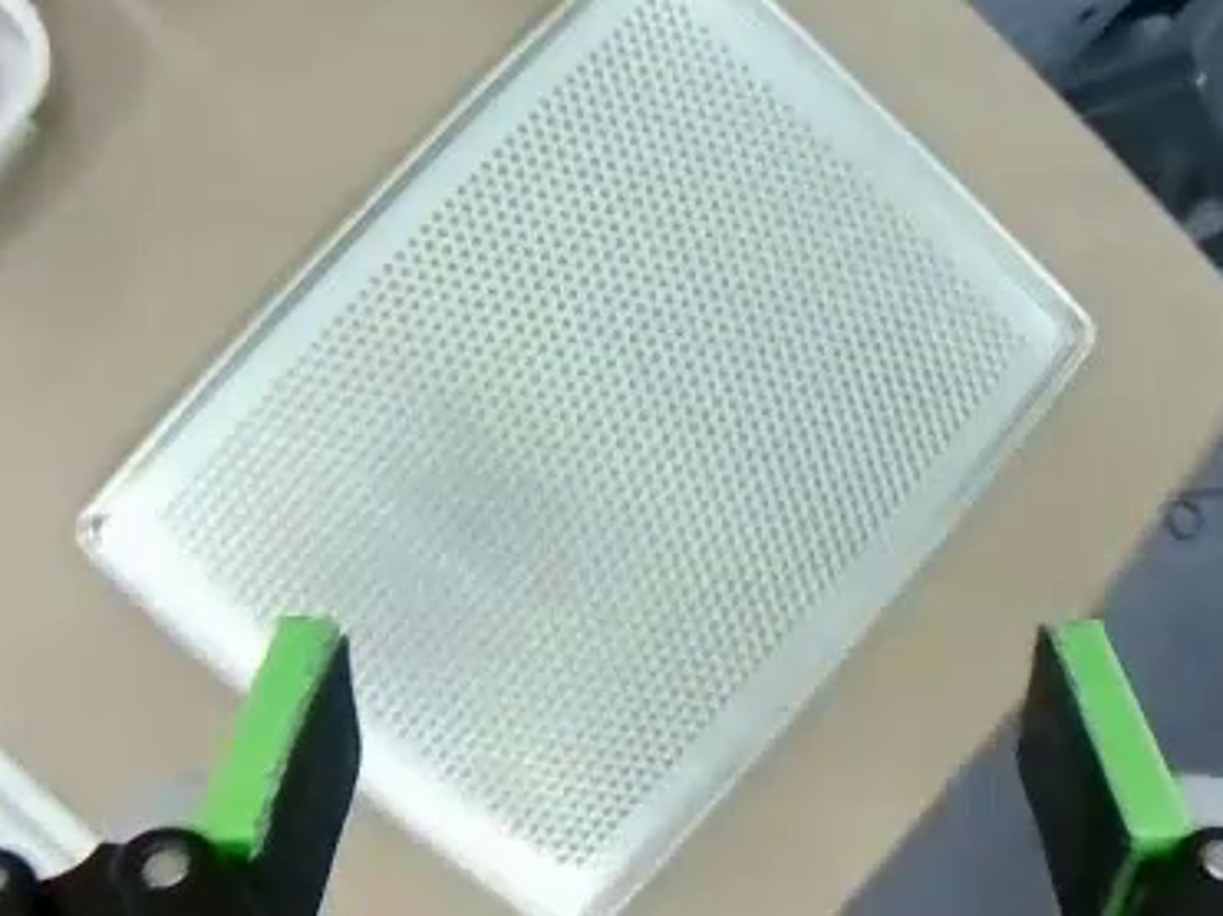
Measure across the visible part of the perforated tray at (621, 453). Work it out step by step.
Real span ≈ 30.7 cm
Edge pixels: (361, 216), (845, 653)
Apparent span = √((845 - 361)² + (653 - 216)²) = 652 px
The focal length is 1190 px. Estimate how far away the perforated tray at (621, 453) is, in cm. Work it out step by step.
Distance from the camera = focal length · real span / apparent span = 1190 · 30.7 / 652 = 56.0 cm
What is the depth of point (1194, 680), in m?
1.579
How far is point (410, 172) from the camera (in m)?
0.532
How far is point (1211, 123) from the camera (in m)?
1.154
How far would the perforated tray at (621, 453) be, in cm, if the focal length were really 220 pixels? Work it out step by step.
Distance from the camera = focal length · real span / apparent span = 220 · 30.7 / 652 = 10.4 cm
